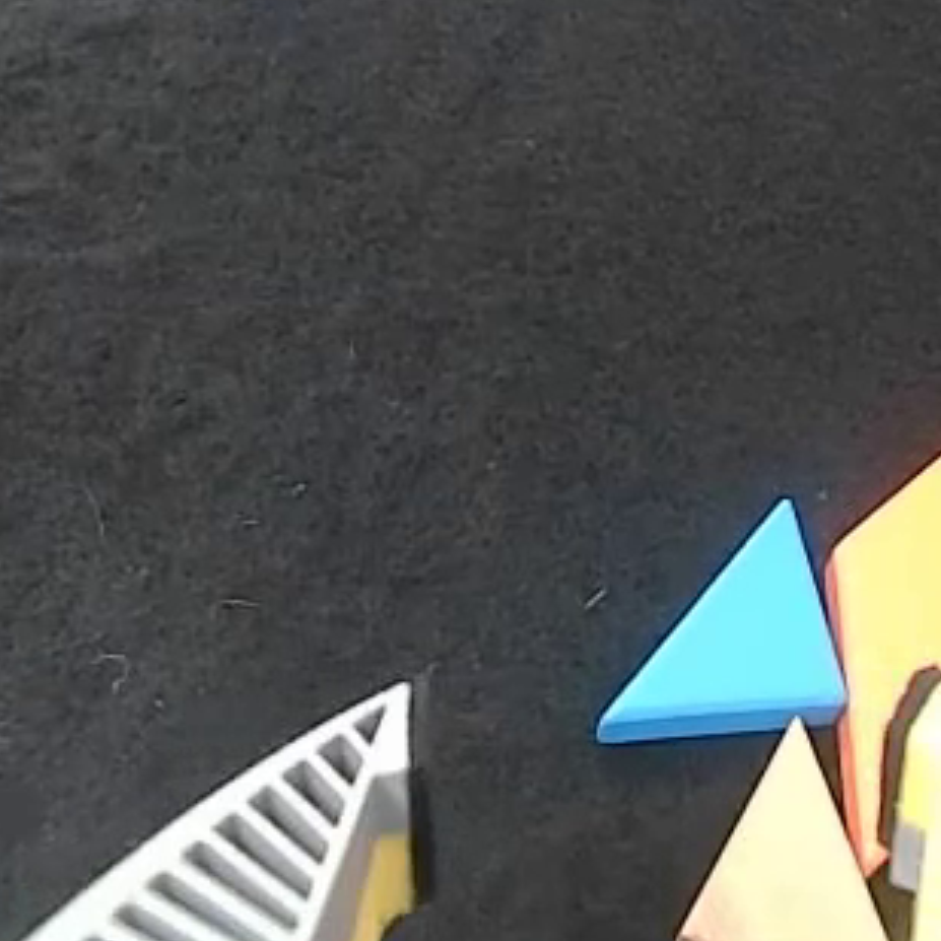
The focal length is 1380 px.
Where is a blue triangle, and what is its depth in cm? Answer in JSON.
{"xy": [732, 644], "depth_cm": 19.0}
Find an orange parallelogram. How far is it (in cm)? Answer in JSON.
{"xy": [927, 574], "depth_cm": 19.8}
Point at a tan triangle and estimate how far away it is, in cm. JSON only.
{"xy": [796, 902], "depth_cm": 17.4}
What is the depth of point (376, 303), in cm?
22.8
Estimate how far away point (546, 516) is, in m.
0.210
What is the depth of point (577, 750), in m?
0.190
